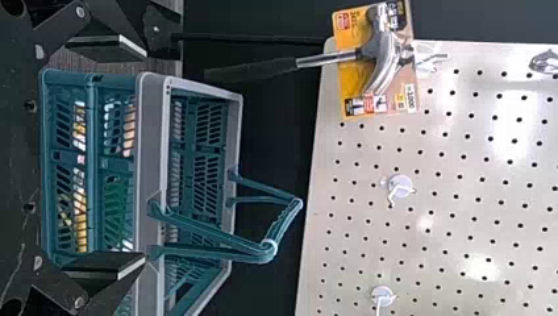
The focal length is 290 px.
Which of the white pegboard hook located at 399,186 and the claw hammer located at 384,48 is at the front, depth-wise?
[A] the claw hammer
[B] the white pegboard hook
A
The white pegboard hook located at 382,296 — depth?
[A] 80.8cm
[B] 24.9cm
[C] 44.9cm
C
